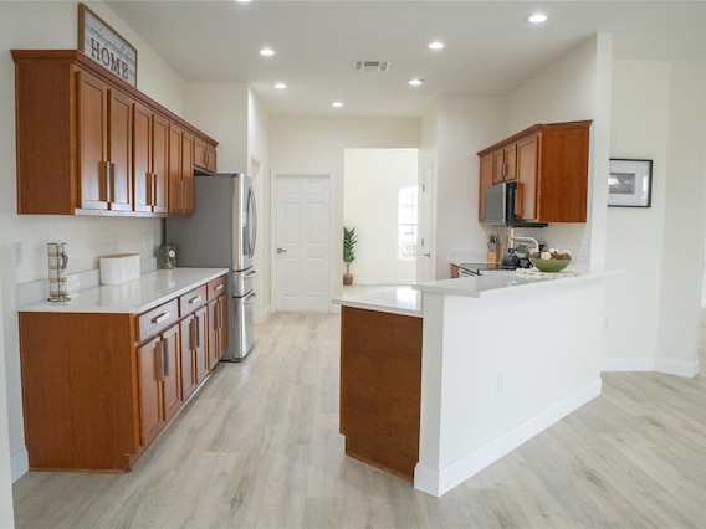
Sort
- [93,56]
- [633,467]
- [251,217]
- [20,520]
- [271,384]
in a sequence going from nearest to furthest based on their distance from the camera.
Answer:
1. [20,520]
2. [633,467]
3. [93,56]
4. [271,384]
5. [251,217]

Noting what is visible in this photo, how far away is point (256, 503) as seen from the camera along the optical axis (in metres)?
2.37

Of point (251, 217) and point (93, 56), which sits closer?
point (93, 56)

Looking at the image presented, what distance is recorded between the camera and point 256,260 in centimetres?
645

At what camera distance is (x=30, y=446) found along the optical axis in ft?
8.51

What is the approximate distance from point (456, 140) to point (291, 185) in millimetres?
2517

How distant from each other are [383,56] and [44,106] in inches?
118

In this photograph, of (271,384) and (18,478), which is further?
(271,384)

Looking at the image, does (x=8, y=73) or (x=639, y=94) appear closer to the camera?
(x=8, y=73)

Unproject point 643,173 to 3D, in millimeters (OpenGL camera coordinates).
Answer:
(2571, 809, -4530)

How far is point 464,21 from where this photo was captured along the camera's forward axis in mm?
3837

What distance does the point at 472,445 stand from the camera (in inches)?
106

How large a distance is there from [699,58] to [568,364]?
9.71ft

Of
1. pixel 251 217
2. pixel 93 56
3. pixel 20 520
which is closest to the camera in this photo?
pixel 20 520

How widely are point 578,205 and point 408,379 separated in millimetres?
2468

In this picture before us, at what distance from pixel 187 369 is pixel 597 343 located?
303 centimetres

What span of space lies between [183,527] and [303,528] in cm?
52

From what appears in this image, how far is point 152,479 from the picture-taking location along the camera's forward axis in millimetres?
2556

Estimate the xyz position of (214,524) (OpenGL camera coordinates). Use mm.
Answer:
(-599, -1124, -2187)

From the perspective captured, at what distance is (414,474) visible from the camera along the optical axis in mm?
2548

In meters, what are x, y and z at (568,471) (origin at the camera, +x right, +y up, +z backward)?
(1.15, -1.11, -2.73)

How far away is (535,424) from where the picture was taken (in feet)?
10.5

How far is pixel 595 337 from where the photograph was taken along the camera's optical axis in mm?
3866
